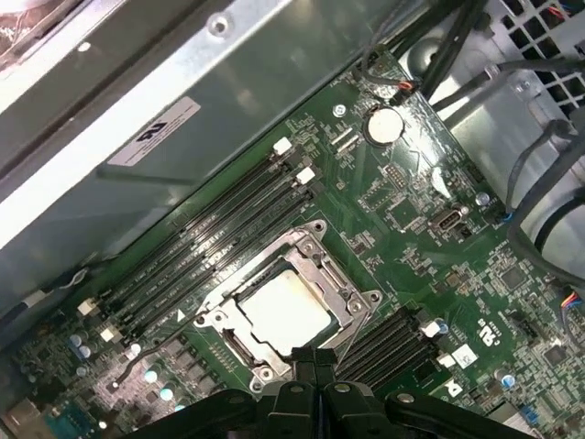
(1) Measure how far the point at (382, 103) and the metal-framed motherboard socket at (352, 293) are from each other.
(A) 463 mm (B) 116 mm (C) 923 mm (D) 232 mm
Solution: B
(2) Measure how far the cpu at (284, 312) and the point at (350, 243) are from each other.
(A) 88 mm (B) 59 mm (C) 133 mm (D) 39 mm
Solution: B
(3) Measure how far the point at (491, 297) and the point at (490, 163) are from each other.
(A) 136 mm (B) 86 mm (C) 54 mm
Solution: B
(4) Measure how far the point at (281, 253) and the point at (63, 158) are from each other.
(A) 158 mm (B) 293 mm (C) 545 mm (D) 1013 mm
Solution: A
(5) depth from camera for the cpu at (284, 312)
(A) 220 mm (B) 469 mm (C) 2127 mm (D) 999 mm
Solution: A
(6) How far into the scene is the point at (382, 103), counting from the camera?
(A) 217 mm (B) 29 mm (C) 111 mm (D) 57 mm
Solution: A
